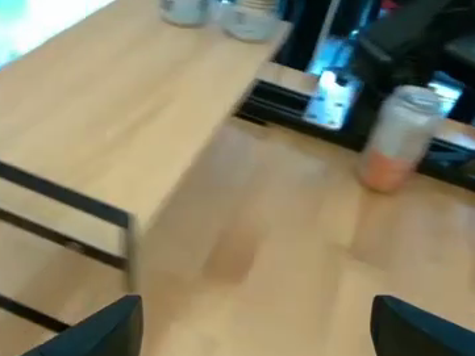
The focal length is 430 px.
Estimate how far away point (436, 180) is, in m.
0.588
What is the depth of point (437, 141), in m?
0.630
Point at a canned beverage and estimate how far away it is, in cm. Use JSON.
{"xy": [409, 114], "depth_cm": 47.6}
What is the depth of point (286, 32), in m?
0.490
